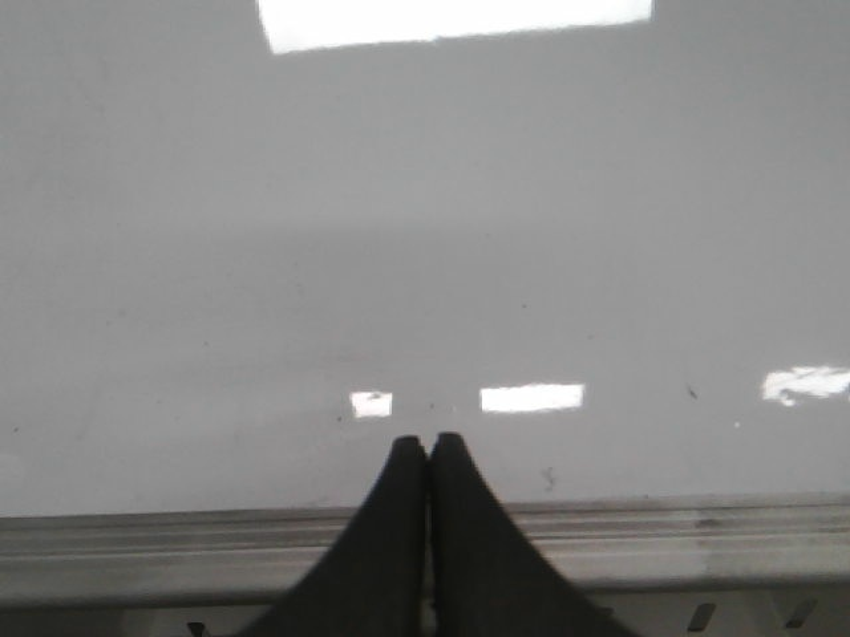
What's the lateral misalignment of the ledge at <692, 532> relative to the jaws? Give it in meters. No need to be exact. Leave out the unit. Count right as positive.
+0.06
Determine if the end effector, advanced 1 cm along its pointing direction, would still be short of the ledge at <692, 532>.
yes
